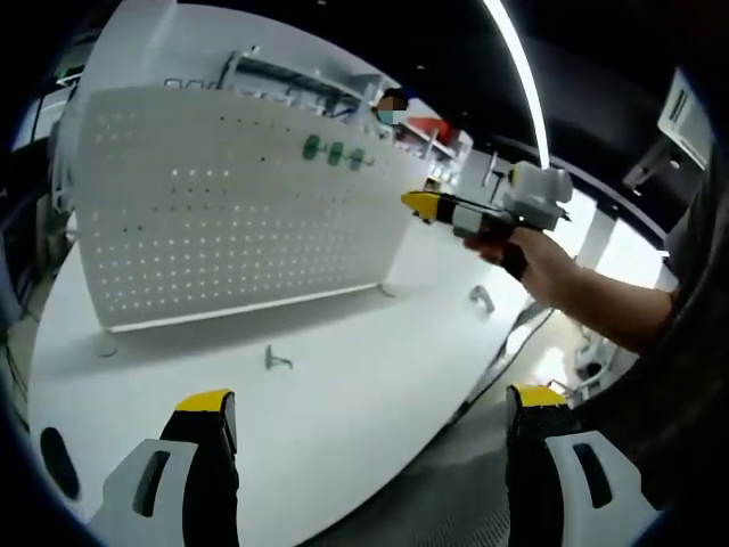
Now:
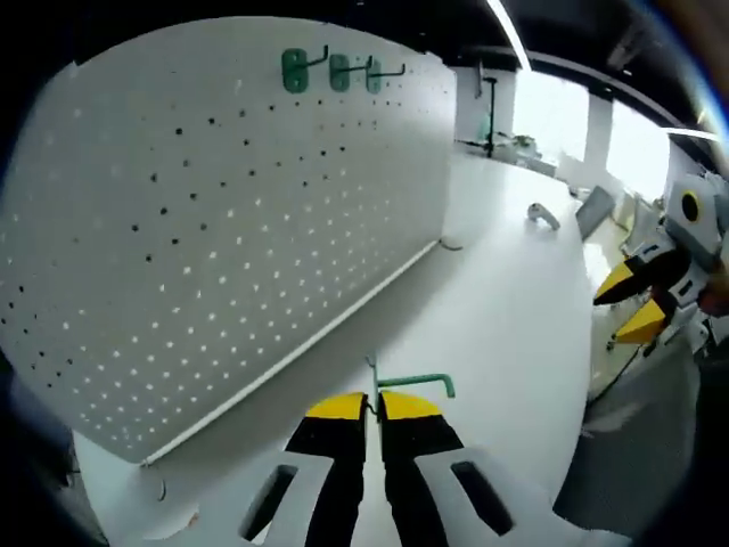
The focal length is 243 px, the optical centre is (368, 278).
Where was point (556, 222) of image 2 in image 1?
[492, 306]
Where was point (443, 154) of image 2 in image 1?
[400, 225]
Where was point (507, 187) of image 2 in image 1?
[469, 267]
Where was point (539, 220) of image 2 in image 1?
[479, 300]
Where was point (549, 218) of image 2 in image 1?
[487, 300]
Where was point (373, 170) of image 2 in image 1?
[337, 216]
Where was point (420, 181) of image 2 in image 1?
[372, 235]
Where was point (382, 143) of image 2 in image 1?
[349, 201]
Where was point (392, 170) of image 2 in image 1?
[351, 220]
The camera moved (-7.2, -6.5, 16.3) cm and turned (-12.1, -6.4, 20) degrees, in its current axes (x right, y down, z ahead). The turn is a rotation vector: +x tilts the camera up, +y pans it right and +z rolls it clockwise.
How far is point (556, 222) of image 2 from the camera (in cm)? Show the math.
Match in image 1: (492, 306)
Lens distortion: too large to triangulate
Depth by eye ≈ 58.2 cm
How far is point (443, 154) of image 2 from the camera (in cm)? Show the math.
Match in image 1: (400, 225)
Lens distortion: too large to triangulate
Depth by eye ≈ 39.4 cm
